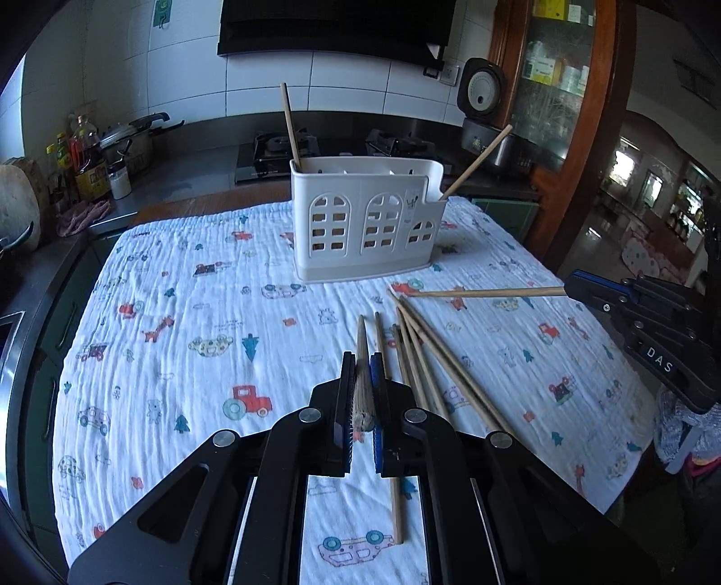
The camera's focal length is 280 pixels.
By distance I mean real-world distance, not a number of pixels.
Between point [238, 248] and point [572, 219], how far is it?

125.1 cm.

Between point [520, 322] and point [473, 222], how far is it?

27.8 cm.

Between point [307, 282] and point [458, 262], how far is it?

23.8 cm.

what depth is point [330, 518] at

15.7 cm.

